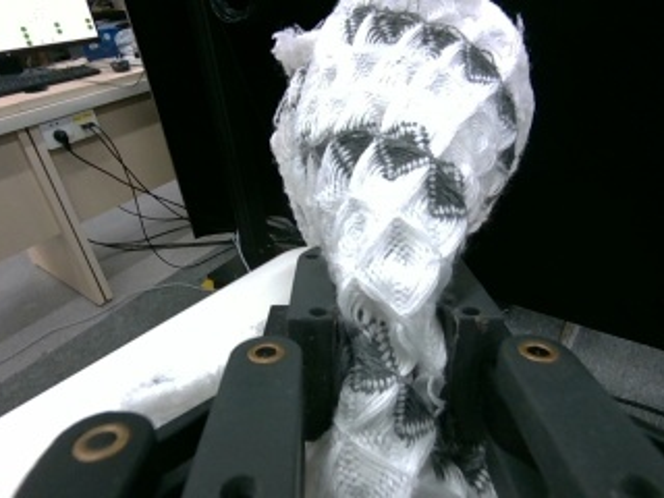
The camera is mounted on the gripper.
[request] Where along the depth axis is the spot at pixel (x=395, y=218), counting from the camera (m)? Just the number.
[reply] 0.075
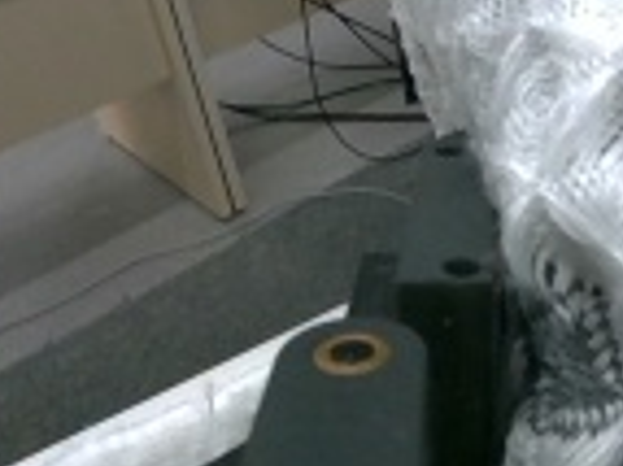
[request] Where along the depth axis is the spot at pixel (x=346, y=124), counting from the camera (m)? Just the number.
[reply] 2.141
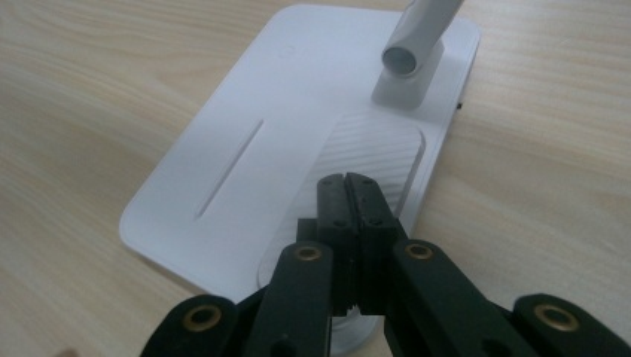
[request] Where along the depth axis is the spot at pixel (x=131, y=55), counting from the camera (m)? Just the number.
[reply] 0.225
